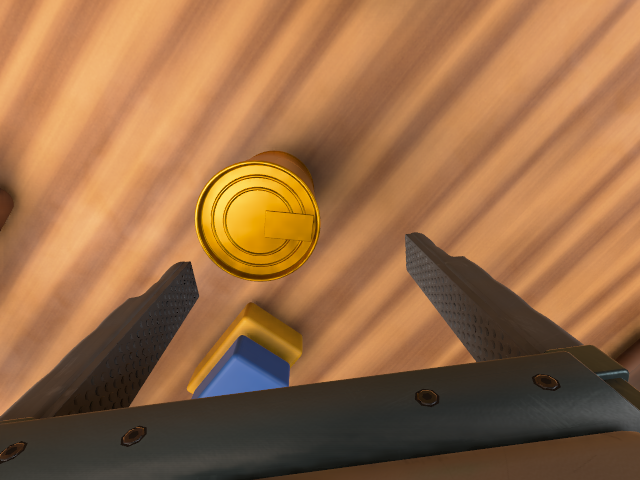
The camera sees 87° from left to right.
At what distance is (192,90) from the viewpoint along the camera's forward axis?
0.813 feet

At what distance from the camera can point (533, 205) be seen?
0.29 metres

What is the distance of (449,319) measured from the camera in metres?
0.15

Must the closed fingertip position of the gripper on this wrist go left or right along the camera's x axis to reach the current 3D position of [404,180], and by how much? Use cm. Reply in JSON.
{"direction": "right", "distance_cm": 8.0}

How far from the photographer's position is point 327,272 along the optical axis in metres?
0.29

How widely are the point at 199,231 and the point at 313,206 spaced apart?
0.188 ft

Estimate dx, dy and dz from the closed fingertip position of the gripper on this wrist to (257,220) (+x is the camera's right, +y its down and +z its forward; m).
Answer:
(-0.020, -0.025, -0.037)

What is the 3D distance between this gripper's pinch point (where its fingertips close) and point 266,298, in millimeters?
105

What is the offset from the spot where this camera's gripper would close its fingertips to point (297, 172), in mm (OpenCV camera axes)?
(0, -52, -25)

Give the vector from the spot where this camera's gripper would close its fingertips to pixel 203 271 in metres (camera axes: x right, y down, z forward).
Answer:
(-0.088, 0.011, 0.082)

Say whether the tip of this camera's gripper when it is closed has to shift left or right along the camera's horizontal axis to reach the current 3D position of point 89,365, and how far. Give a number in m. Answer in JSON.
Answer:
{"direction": "left", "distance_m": 0.064}

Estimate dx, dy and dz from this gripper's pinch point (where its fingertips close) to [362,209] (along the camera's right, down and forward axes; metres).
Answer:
(0.047, -0.041, 0.072)

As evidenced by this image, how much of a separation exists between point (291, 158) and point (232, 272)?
3.98 inches

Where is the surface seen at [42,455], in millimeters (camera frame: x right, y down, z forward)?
(-53, 41, 65)

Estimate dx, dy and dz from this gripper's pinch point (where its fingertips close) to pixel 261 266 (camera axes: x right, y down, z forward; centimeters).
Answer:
(-1.9, -0.2, -3.0)

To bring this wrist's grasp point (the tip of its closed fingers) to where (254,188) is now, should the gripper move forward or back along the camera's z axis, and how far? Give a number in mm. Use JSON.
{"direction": "back", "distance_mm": 42}

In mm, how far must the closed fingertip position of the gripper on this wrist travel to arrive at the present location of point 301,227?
43

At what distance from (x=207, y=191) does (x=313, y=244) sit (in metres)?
0.06

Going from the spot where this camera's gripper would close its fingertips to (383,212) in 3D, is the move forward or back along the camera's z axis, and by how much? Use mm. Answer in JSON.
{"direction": "forward", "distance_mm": 74}

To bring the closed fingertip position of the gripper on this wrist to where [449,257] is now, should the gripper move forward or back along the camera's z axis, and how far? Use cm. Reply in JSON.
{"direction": "back", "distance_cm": 4.7}
